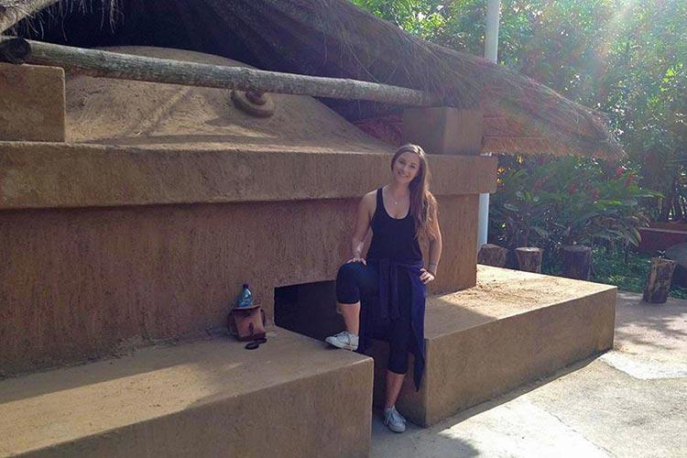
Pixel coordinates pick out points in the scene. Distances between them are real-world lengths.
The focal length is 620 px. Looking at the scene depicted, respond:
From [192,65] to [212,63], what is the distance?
4.08 feet

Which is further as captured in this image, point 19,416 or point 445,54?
point 445,54

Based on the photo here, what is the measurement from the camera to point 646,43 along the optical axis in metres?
12.3

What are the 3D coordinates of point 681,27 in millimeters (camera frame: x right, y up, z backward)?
(6600, 3949, -12031)

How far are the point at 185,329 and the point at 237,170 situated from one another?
0.94 m

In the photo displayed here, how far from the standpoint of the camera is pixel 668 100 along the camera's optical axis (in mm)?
12109

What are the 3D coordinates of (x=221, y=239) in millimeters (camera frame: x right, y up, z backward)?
(-705, -61, -3549)

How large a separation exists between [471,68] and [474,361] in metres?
2.32

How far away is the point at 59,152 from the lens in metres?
2.82

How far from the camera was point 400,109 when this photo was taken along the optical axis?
5453 millimetres

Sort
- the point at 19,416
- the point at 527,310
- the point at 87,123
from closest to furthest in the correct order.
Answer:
the point at 19,416 < the point at 87,123 < the point at 527,310

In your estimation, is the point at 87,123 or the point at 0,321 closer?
the point at 0,321

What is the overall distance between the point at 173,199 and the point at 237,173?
41 centimetres

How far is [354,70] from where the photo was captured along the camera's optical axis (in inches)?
201

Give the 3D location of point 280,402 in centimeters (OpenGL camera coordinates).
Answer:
(-30, -82, -291)

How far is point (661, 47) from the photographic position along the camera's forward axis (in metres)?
12.0

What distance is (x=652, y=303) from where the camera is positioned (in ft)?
26.7

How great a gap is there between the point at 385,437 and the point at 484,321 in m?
1.12

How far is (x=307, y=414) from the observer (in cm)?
304

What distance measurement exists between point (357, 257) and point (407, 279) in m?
0.33

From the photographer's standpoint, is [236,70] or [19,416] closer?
[19,416]

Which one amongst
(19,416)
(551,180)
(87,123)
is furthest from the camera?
(551,180)

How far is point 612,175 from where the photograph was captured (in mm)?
11812
